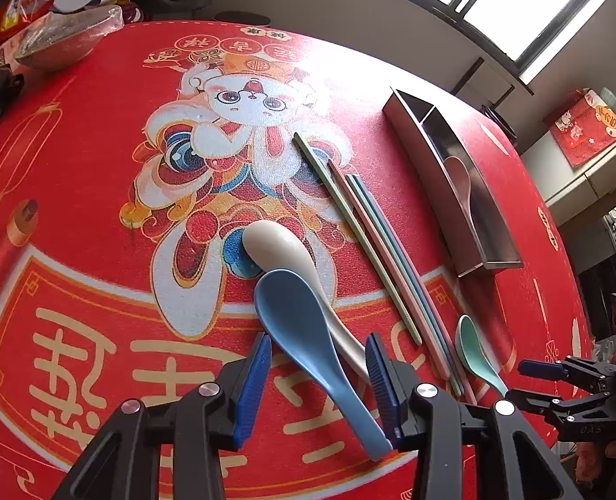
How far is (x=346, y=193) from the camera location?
24.3 cm

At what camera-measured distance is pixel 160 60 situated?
0.268m

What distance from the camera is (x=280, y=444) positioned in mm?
133

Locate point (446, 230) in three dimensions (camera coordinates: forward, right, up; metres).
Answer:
(0.261, 0.145, 0.023)

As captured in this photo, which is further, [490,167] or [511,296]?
[490,167]

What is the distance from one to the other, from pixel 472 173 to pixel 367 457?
34.2cm

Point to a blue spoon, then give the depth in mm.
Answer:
(314,351), 157 mm

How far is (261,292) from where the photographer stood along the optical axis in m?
0.158

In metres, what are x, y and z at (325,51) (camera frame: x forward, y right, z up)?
(0.419, 0.029, 0.381)

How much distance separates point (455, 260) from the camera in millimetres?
250

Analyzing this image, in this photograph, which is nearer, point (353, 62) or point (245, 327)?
point (245, 327)

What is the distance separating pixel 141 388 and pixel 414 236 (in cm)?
25.5

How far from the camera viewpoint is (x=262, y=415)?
14.0 cm

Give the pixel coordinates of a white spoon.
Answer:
[274, 244]

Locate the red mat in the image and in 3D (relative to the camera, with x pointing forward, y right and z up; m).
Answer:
[97,240], at (0.151, -0.149, 0.010)

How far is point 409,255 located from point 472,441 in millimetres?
191

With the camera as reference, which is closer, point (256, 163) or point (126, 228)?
point (126, 228)

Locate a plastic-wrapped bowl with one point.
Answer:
(62, 36)

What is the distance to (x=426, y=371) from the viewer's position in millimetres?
187

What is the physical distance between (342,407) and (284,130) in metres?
0.250

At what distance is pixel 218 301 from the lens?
164 mm
